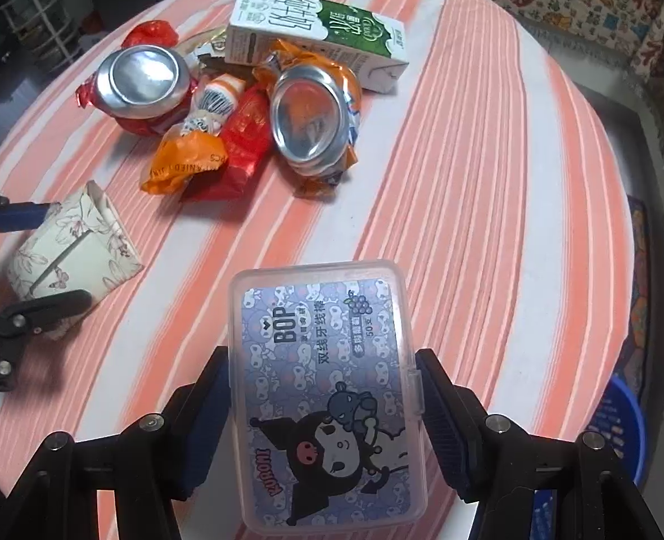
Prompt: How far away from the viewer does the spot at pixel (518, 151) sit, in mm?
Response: approx. 189 mm

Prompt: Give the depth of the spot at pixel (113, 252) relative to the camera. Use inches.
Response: approx. 7 in

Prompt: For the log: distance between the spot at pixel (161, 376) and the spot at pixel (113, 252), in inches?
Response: approx. 3 in

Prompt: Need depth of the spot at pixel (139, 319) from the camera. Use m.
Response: approx. 0.17 m

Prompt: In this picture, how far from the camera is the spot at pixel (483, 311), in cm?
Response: approx. 16 cm

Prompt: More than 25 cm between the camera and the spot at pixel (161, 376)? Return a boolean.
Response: false

